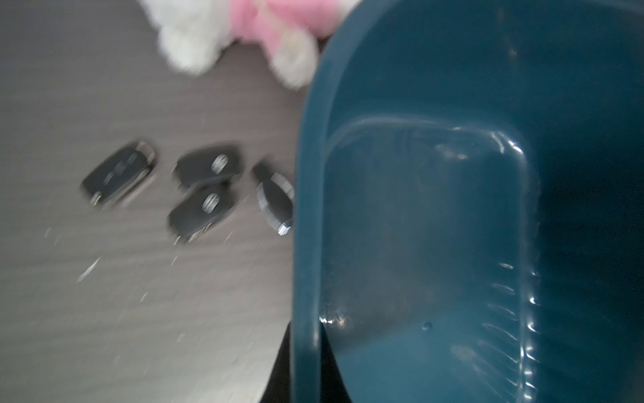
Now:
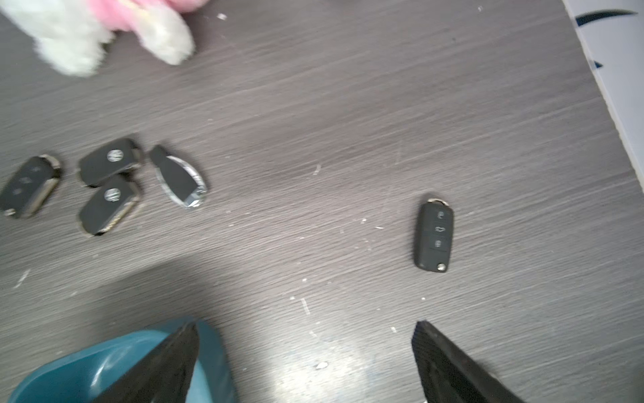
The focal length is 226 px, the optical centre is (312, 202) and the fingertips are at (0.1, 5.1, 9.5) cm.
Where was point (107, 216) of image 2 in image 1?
[200, 223]
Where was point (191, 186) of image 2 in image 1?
[291, 210]
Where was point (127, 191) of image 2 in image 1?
[226, 202]
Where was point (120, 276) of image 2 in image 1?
[198, 287]
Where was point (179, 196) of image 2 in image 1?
[278, 219]
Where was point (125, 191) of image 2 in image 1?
[224, 201]
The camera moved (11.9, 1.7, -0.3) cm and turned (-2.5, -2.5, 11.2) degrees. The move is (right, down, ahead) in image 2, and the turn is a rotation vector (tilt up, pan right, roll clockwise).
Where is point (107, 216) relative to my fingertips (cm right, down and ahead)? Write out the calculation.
In image 1: (200, 223)
Lens distortion: small
Corrected for the turn = (200, 223) rotated by (2.5, 2.5, -11.2) degrees = (218, 233)
Shift in x = 218 - 107 = 111 px
Pixels from centre = 218 - 312 = -94 px
Depth = (focal length * move right - pixels from centre * move ahead) / shift = (226 * 11.9 - (-94) * (-0.3)) / 111 = (2689.4 - 28.2) / 111 = 2661.2 / 111 = 24.0 cm
Right of the camera ~ -21.9 cm
Down from the camera ~ 1.4 cm
Offset = (right, down, depth) - fingertips = (-21.9, 1.4, 24.0) - (0.1, 5.1, 9.5) = (-22.0, -3.7, 14.5) cm
Between the fingers? no
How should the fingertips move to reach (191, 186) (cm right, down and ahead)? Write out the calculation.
In image 1: (291, 210)
Lens distortion: small
Corrected for the turn = (291, 210) rotated by (2.5, 2.5, -11.2) degrees = (302, 203)
Shift in x = 302 - 191 = 111 px
Pixels from centre = 302 - 312 = -10 px
Depth = (focal length * move right - pixels from centre * move ahead) / shift = (226 * 11.9 - (-10) * (-0.3)) / 111 = (2689.4 - 3) / 111 = 2686.4 / 111 = 24.2 cm
Right of the camera = (x - centre x) * depth / focal length = (191 - 312) * 24.2 / 226 = -13.0 cm
Down from the camera = (y - centre y) * depth / focal length = (186 - 202) * 24.2 / 226 = -1.7 cm
Offset = (right, down, depth) - fingertips = (-13.0, -1.7, 24.2) - (0.1, 5.1, 9.5) = (-13.1, -6.8, 14.7) cm
Between the fingers? no
